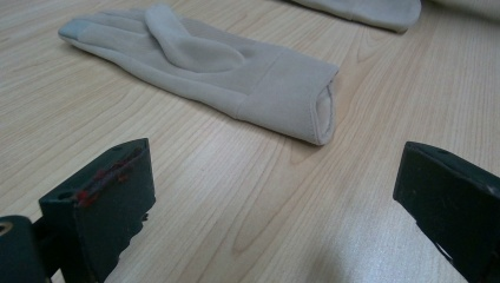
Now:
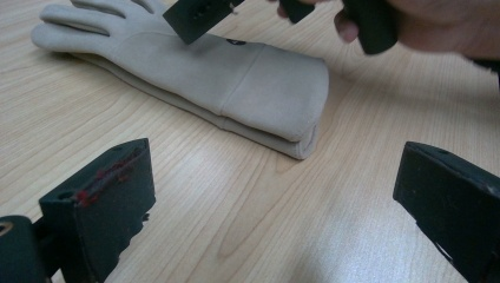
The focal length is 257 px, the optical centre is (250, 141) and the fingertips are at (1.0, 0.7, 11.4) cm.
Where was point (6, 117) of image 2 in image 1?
[19, 114]
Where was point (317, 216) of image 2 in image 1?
[336, 208]
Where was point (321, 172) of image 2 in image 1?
[339, 162]
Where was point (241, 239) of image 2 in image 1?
[256, 233]
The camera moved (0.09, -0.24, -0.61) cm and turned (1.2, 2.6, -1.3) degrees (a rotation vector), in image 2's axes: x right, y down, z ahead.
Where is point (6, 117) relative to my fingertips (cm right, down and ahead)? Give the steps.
Same point in image 1: (19, 114)
Lens distortion: small
Without the rotation = (19, 114) rotated by (-1.2, -2.6, 1.3) degrees = (-2, 113)
Disparity in x = -2 - 6 = -8 px, too small to triangulate
Estimated depth ≈ 17.1 cm
Right of the camera ≈ -16.4 cm
Down from the camera ≈ -1.6 cm
From the fingertips = (right, down, depth) - fingertips = (-16.4, -1.6, 17.1) - (1.0, 0.7, 11.4) = (-17.4, -2.3, 5.7) cm
Between the fingers? no
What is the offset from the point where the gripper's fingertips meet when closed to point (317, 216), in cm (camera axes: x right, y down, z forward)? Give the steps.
Same point in image 1: (336, 208)
Lens distortion: small
Without the rotation = (336, 208) rotated by (-1.2, -2.6, 1.3) degrees = (322, 215)
Disparity in x = 322 - 317 = 5 px, too small to triangulate
Estimated depth ≈ 13.8 cm
Right of the camera = (x - centre x) * depth / focal length = (317 - 250) * 13.8 / 257 = 3.6 cm
Down from the camera = (y - centre y) * depth / focal length = (216 - 141) * 13.8 / 257 = 4.0 cm
From the fingertips = (right, down, depth) - fingertips = (3.6, 4.0, 13.8) - (1.0, 0.7, 11.4) = (2.6, 3.3, 2.4) cm
Between the fingers? no
